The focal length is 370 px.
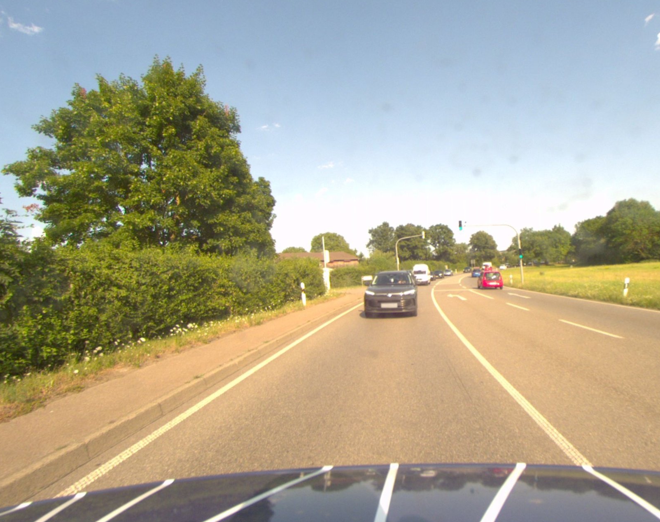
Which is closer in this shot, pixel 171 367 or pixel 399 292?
pixel 171 367

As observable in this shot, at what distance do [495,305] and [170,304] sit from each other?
12613mm

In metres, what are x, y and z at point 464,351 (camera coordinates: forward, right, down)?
(7.33, 2.84, 1.87)

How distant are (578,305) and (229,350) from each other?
1390cm

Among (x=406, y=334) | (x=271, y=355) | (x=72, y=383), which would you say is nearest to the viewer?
(x=72, y=383)

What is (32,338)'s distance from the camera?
6.66 meters

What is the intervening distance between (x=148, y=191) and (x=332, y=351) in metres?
10.9

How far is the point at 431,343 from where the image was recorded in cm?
843

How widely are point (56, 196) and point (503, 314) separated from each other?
18.7 metres

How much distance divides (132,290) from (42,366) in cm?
272

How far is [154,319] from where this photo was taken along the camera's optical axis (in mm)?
9007

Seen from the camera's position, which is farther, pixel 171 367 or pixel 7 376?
pixel 171 367

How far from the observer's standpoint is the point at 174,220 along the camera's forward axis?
1757cm

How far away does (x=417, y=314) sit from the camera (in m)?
14.0

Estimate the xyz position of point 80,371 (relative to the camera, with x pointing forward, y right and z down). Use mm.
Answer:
(7178, -4119, 1893)

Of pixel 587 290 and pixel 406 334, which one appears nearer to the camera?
pixel 406 334

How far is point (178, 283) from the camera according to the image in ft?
34.5

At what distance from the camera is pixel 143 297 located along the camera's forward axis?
8824mm

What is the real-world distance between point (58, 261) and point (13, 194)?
35.2 ft

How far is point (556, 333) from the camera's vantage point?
854cm

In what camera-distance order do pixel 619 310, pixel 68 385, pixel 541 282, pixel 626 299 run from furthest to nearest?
pixel 541 282, pixel 626 299, pixel 619 310, pixel 68 385

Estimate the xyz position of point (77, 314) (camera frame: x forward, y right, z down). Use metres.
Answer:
(7.64, -4.40, 0.99)

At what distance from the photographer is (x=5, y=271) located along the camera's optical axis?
617 cm
